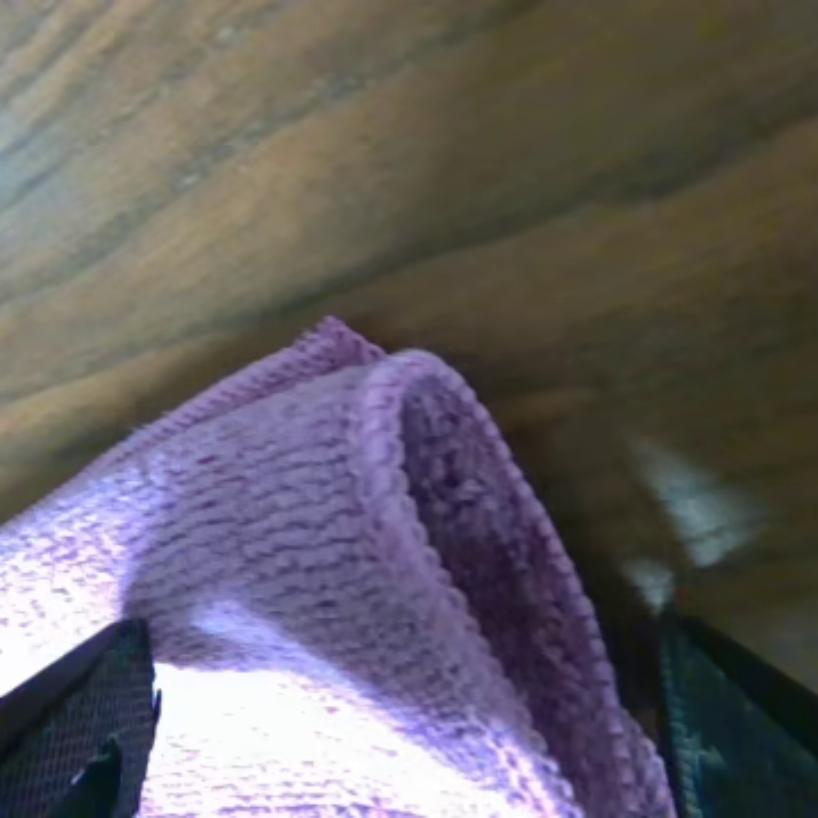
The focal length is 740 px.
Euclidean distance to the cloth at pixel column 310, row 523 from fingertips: 2.7 centimetres
